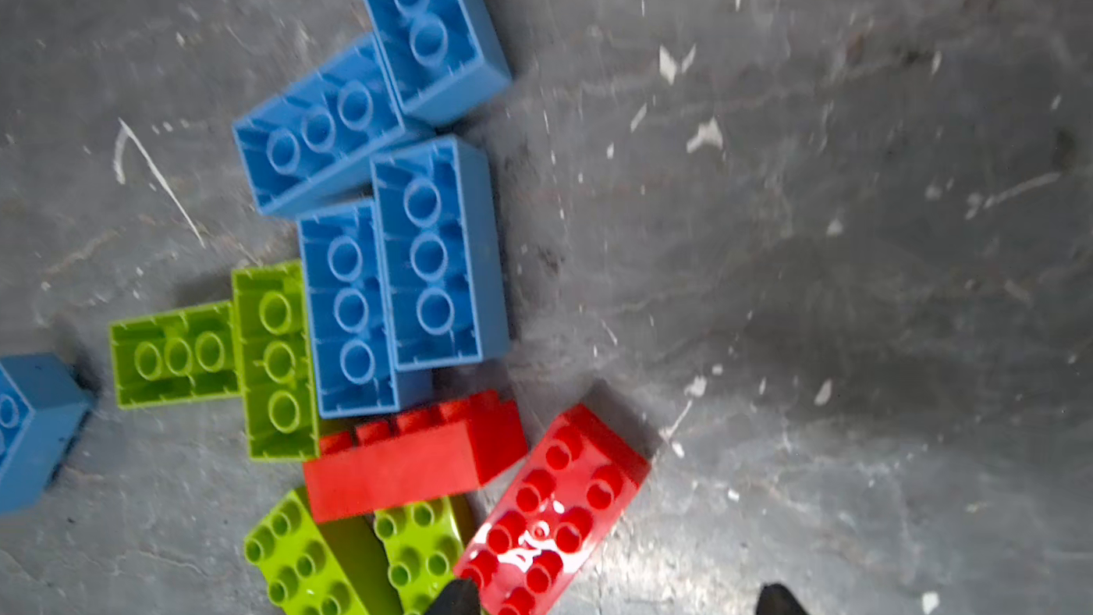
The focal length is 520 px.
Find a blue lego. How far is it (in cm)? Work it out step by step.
Position in the image: (439, 41)
Edges: (379, 41), (484, 6)
Span in pixels = √((484 - 379)² + (41 - 6)²) = 111 px
Real span ≈ 3.5 cm
Distance = focal length × real span / span in pixels = 520 × 3.5 / 111 = 16.4 cm
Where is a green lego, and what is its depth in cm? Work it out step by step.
Position in the image: (319, 565)
Edges: (283, 611), (383, 555)
Span in pixels = √((383 - 283)² + (611 - 555)²) = 115 px
Real span ≈ 3.9 cm
Distance = focal length × real span / span in pixels = 520 × 3.9 / 115 = 17.6 cm
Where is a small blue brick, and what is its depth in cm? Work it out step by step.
Position in the image: (309, 139)
Edges: (251, 186), (391, 91)
Span in pixels = √((391 - 251)² + (186 - 91)²) = 169 px
Real span ≈ 6.0 cm
Distance = focal length × real span / span in pixels = 520 × 6.0 / 169 = 18.5 cm
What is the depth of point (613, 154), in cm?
16.9
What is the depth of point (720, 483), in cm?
16.4
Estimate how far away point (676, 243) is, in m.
0.165
